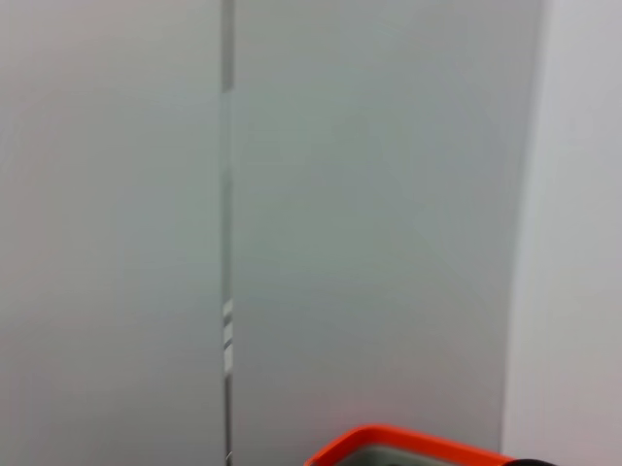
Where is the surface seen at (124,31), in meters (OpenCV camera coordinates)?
(-0.233, -0.246, 0.718)

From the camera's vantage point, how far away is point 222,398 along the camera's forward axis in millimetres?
823

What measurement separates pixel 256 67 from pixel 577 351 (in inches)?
21.31

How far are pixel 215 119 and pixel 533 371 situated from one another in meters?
0.557

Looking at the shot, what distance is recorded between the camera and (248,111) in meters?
0.753

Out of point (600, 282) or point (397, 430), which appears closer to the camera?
point (600, 282)

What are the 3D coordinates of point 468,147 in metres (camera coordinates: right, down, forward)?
(0.205, -0.119, 0.799)

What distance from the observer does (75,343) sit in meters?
0.787

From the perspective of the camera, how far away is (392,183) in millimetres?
795

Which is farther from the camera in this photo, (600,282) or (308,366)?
(308,366)

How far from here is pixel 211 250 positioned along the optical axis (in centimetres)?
78.5

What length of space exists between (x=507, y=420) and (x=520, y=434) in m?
0.026

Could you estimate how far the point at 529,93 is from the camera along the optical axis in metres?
0.795

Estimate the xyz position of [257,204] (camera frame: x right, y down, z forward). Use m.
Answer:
(-0.080, -0.041, 0.779)

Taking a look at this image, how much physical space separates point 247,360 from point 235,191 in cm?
23.6

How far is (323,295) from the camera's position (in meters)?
0.813

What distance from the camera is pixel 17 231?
2.470 ft

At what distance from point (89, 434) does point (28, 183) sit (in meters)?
0.347

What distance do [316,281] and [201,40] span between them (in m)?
0.344

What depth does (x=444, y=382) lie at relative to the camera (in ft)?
2.817
